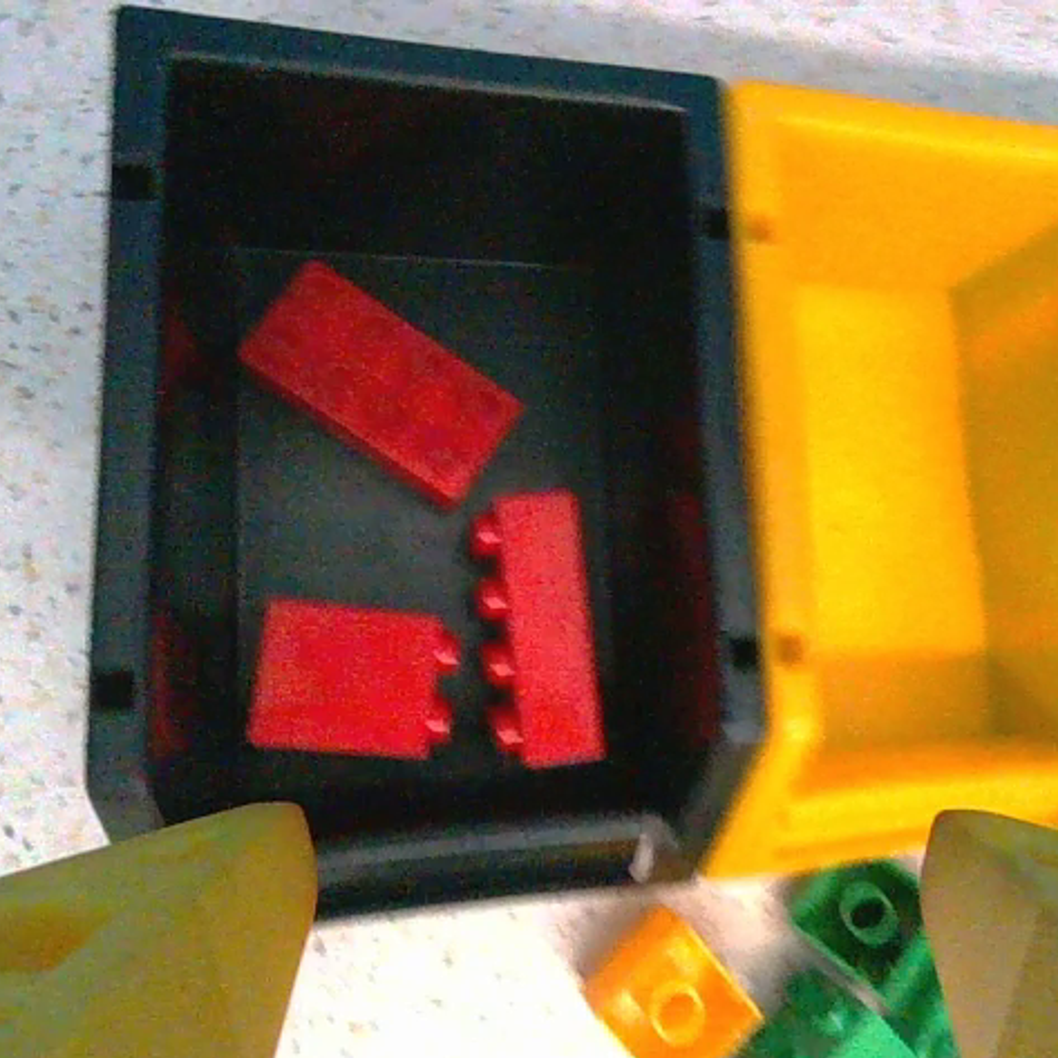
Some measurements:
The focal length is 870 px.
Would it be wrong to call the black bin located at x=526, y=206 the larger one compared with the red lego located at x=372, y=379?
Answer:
No.
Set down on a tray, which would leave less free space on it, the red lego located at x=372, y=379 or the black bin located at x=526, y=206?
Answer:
The black bin.
